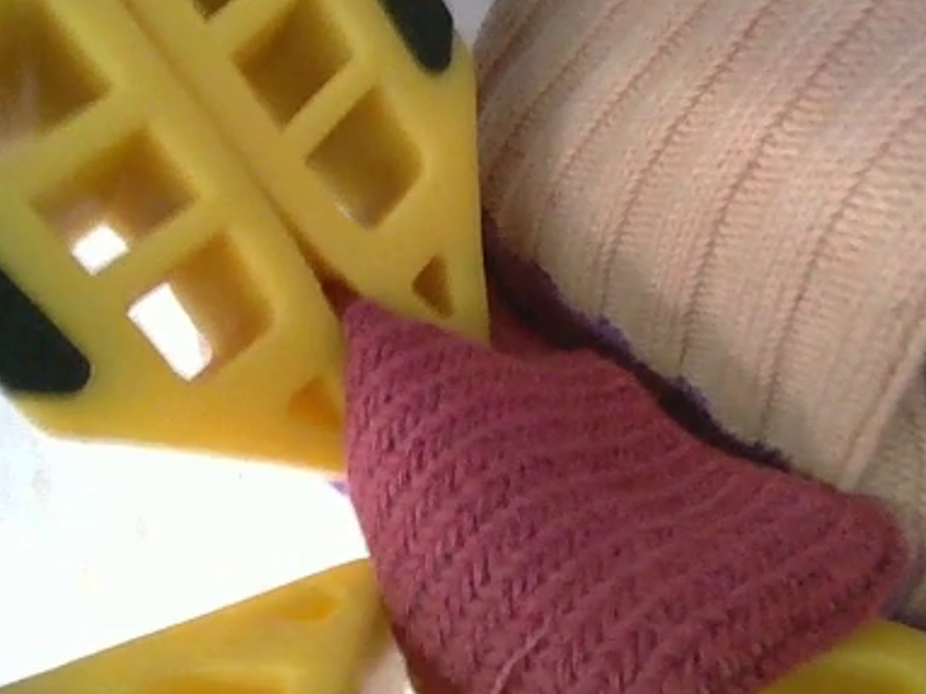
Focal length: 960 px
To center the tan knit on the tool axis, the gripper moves 2 cm to the right and 5 cm up.
